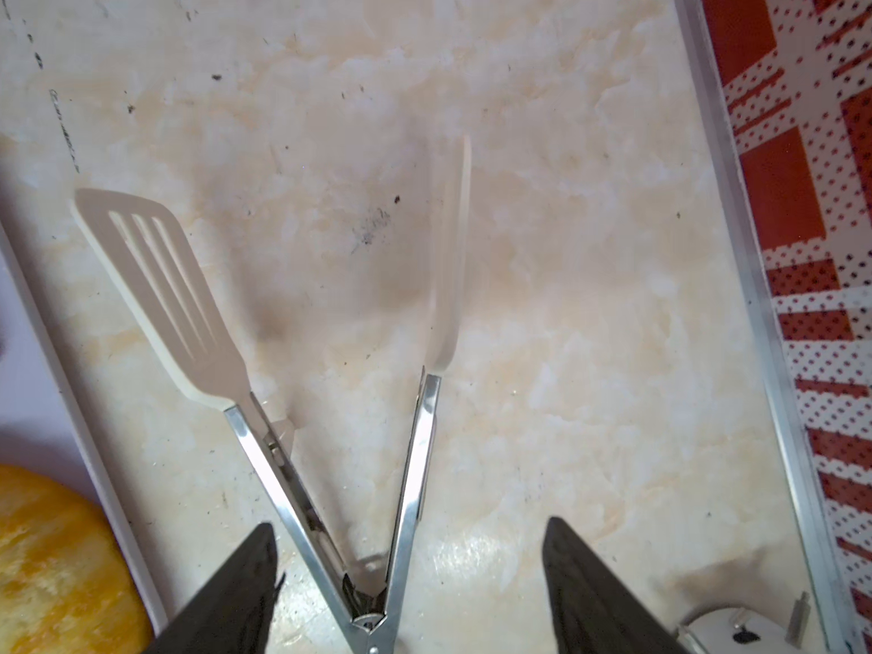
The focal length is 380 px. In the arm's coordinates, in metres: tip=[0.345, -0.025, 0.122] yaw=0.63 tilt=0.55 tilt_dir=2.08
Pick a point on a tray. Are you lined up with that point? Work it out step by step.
Tray: at (13, 419)
Where the gripper would land: (387, 448)
Error right in the image: about -0.184 m
Error up in the image: about 0.017 m
Image right, in the arm's axes = (cos(yaw), sin(yaw)) = (cos(0.63), sin(0.63)) = (0.808, 0.589)
Image up, in the arm's axes = (-sin(yaw), cos(yaw)) = (-0.589, 0.808)
Move = error right * image right + error up * image up = -0.184 * (0.808, 0.589) + 0.017 * (-0.589, 0.808) = (-0.159, -0.095) m
Goal = tip + move = (0.345, -0.025) + (-0.159, -0.095) = (0.186, -0.120) m
Length of the move = sqrt((-0.159)^2 + (-0.095)^2) = 0.185 m
Lined up (within 0.02 m)? 0.185 >= 0.02, so no
